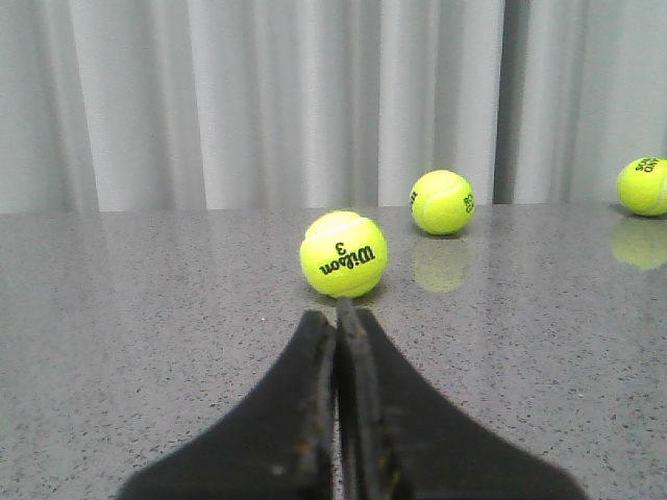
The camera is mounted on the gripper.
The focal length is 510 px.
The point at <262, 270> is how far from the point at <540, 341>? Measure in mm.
244 mm

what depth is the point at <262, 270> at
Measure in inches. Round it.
18 in

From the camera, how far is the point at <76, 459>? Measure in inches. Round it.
10 in

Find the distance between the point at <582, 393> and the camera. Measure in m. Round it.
0.28 m

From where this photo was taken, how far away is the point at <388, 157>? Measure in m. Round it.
0.66 m

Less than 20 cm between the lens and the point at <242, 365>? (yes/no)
no

